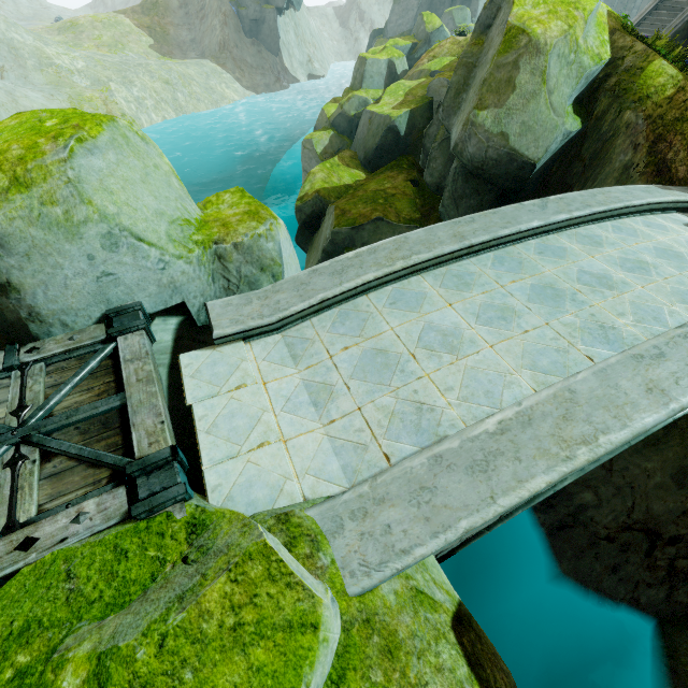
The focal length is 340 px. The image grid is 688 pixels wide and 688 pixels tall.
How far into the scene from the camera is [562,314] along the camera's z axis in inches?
181

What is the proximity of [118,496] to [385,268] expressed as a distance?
13.2ft

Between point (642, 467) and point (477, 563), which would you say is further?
point (477, 563)

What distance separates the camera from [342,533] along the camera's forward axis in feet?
9.34

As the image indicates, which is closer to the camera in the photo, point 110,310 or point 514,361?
point 514,361

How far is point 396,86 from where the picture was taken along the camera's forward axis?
66.3 ft

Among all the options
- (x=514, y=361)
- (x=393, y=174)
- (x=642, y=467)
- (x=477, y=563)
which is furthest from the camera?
(x=393, y=174)

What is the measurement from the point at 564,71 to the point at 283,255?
857 centimetres

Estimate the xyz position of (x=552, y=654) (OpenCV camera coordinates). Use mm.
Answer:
(5754, 8579, 9516)

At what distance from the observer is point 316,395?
4168 millimetres

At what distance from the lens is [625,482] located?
892 centimetres

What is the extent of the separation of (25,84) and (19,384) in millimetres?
43840

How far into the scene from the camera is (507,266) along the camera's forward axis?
5344mm

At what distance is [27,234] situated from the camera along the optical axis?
3973mm

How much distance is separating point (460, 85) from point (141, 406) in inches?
463

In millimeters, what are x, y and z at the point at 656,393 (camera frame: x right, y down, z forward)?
(3032, 485, 3340)

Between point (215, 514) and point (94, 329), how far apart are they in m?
3.19

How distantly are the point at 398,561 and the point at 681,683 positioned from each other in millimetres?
10847

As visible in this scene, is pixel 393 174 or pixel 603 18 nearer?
pixel 603 18

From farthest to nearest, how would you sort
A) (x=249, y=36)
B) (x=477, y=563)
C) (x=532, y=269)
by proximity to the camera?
(x=249, y=36)
(x=477, y=563)
(x=532, y=269)

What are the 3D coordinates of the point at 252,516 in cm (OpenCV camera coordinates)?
(-76, 143, 285)

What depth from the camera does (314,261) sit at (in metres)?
15.6

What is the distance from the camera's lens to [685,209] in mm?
7371
